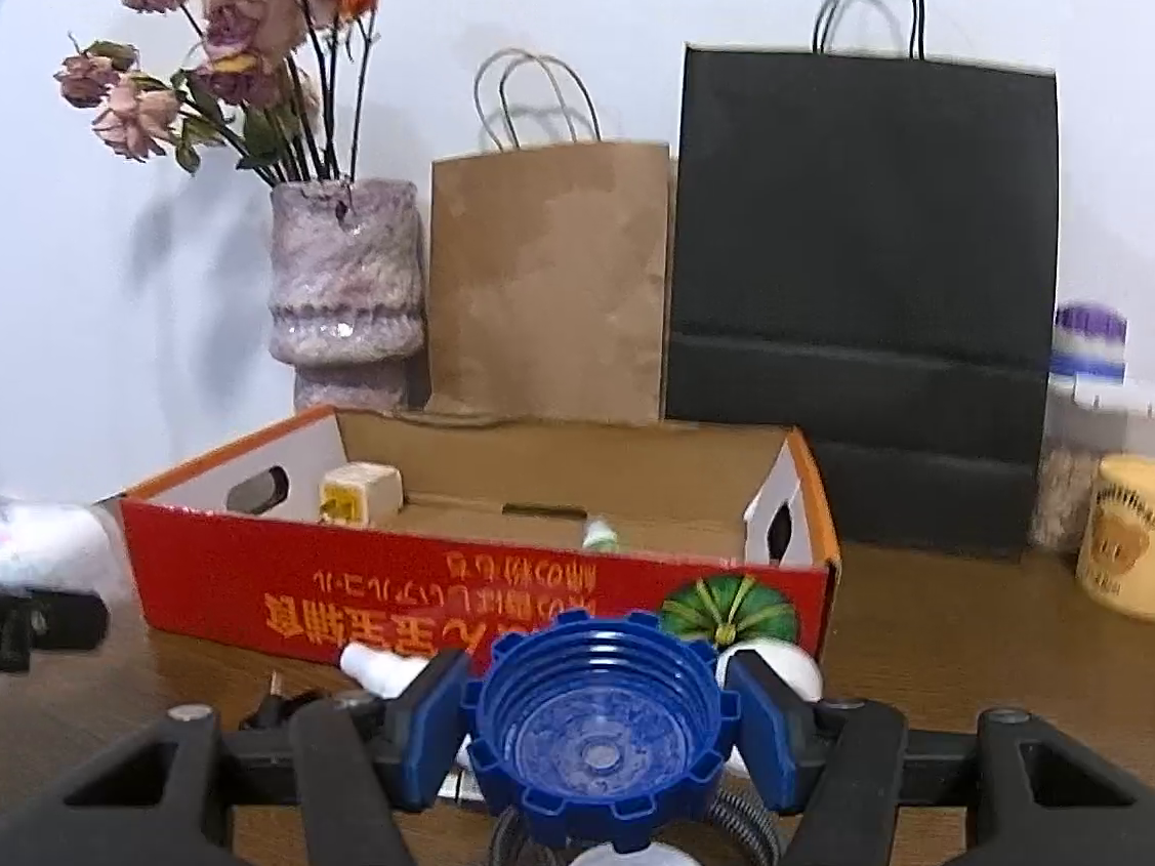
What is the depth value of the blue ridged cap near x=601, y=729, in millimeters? 130
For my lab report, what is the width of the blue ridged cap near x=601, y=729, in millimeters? 44
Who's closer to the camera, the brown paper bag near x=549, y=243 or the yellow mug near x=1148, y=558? yellow mug
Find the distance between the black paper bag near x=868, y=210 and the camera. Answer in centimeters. 44.0
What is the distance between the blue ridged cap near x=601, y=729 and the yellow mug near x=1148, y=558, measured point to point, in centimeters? 39.4
